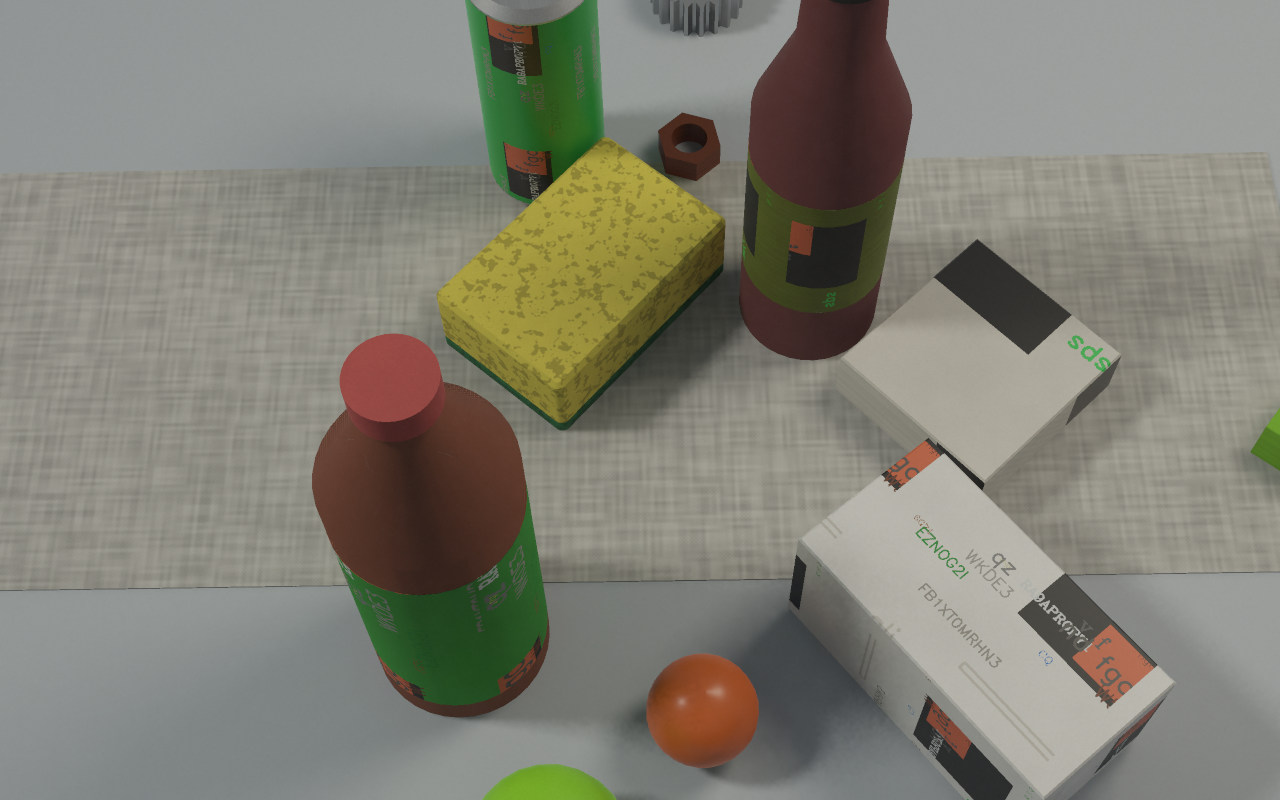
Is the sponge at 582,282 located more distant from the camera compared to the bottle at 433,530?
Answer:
Yes.
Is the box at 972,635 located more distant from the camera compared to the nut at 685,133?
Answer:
No.
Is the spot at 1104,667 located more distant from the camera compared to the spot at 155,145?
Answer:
No.
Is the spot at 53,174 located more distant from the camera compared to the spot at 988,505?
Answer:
Yes.
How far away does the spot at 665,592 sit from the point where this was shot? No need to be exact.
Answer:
Roughly 73 cm.
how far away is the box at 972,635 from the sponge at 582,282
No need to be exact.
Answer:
About 22 cm.
